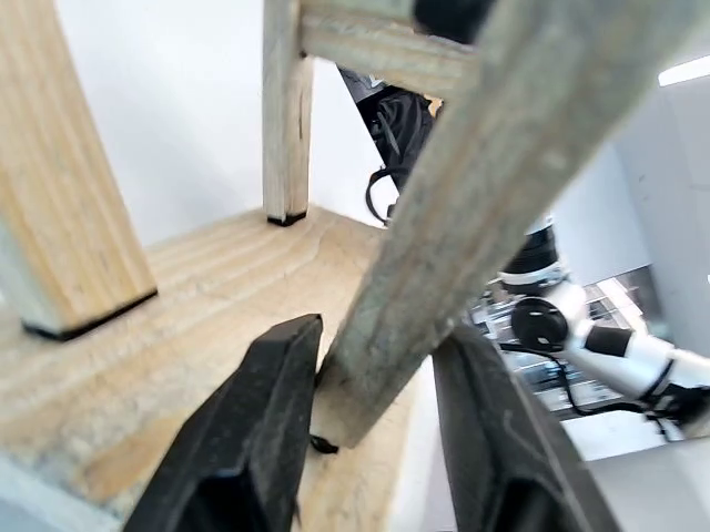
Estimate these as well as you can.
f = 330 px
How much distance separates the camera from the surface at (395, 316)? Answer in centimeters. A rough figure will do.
7

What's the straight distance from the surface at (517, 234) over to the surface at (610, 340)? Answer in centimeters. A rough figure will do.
32

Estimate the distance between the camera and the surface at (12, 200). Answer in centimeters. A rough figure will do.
9

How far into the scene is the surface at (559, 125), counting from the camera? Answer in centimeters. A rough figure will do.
6

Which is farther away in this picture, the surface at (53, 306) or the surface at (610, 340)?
surface at (610, 340)

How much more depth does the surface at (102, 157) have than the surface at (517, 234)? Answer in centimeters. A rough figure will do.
4

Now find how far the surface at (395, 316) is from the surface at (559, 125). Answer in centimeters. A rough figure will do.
4

